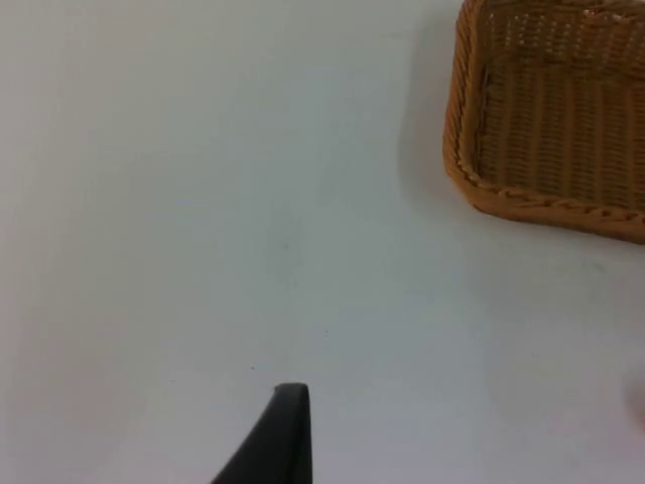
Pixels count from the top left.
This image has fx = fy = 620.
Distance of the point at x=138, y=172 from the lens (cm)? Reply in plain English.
Estimated at 47 cm.
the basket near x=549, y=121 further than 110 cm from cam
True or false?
False.
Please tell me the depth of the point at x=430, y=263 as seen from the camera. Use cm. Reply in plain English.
Roughly 45 cm.
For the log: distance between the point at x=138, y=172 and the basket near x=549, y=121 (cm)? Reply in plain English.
I get 32 cm.
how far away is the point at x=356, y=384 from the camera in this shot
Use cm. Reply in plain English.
The camera is 41 cm from the point at x=356, y=384.
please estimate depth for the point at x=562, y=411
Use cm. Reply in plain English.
41 cm or so.
